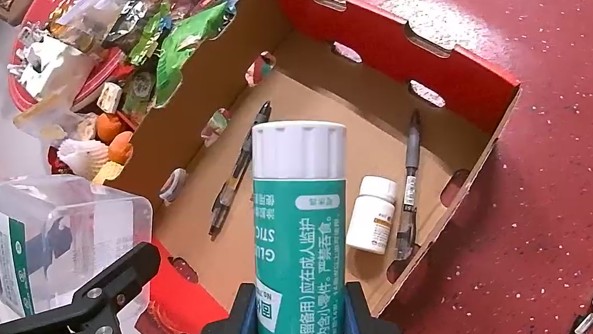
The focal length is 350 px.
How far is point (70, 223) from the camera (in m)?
0.13
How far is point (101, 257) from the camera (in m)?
0.15
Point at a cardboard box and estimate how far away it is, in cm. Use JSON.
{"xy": [282, 17], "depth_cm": 33.2}
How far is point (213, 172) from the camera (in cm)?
35.0
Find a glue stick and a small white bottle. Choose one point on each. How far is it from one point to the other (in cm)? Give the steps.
Glue stick: at (298, 159), depth ≈ 9.6 cm
Small white bottle: at (374, 207), depth ≈ 26.3 cm
Difference in the image plane ≈ 5.9 cm
Depth difference = 26.3 - 9.6 = 16.7 cm
Distance = sqrt(difference in the image plane^2 + depth difference^2) = sqrt(5.9^2 + 16.7^2) = 17.7 cm
